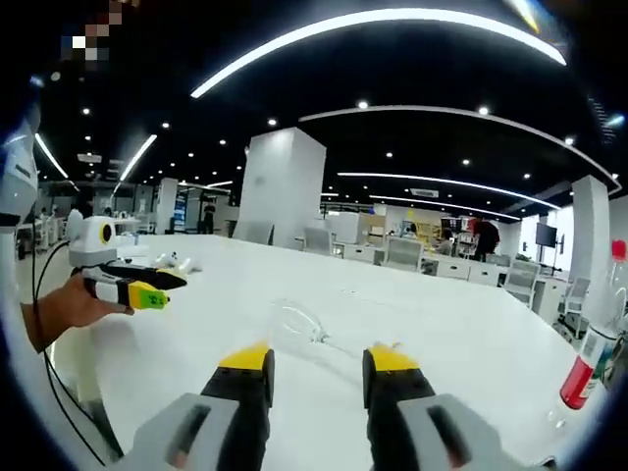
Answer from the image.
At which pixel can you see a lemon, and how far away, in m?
I don't see a lemon.
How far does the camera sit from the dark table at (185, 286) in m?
This photo doesn't show any dark table.
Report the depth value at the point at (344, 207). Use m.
5.26 m
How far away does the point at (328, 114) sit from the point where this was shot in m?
2.70 m
